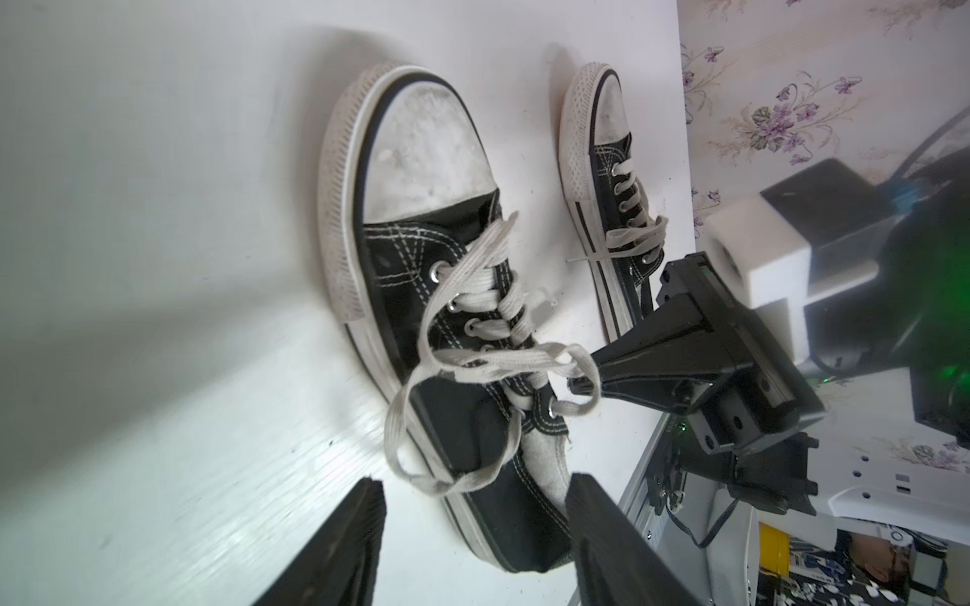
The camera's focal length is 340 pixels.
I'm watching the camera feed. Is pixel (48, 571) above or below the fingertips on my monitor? below
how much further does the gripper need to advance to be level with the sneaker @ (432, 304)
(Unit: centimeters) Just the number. 5.8
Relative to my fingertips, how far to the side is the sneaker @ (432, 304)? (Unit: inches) left by 0.7
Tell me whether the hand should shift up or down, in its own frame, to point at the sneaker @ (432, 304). up
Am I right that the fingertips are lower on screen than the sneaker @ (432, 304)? yes
